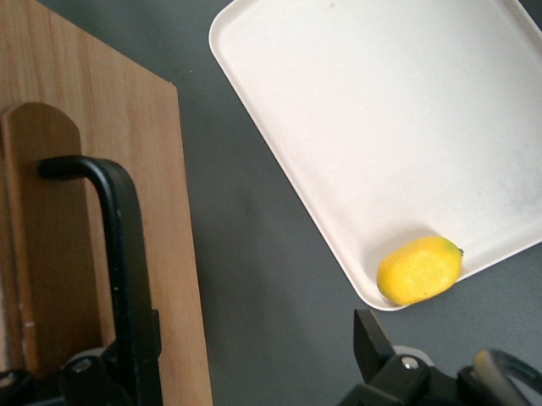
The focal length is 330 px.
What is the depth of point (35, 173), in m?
0.12
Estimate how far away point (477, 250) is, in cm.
32.1
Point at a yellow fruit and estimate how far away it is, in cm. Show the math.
Position in the image: (417, 272)
Edge pixels: (380, 290), (460, 250)
Size in pixels = sqrt((460 - 380)^2 + (290 - 250)^2) = 89 px
True size: about 8.1 cm
Distance = focal length * true size / size in pixels = 330 * 8.1 / 89 = 30.0 cm
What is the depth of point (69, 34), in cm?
16.4
